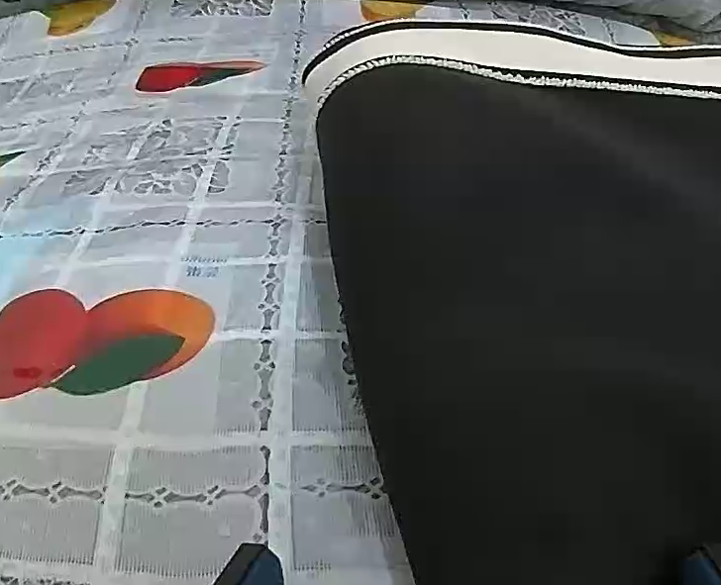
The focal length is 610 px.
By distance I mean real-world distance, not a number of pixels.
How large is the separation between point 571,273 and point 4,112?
0.353 meters

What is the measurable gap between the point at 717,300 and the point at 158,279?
0.562 feet

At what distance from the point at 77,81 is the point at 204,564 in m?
0.343

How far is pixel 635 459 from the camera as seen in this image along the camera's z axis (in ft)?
0.375

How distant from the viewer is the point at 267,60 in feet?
1.209

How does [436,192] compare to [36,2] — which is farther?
[36,2]

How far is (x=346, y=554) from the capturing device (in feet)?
0.407

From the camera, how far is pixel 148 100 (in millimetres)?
327

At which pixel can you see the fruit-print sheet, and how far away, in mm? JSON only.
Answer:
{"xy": [26, 457], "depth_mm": 140}

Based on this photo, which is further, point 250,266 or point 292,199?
point 292,199

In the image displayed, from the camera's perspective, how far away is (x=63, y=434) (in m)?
0.146

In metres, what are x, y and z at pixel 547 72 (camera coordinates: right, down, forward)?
(0.070, -0.090, 0.225)

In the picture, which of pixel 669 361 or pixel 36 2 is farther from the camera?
pixel 36 2

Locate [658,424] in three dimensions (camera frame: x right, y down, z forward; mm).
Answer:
(64, 28, 119)

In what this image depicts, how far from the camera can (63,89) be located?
1.140 ft

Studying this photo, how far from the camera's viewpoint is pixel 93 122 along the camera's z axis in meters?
0.308

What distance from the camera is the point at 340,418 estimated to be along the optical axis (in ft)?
0.503

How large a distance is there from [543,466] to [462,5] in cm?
41.9
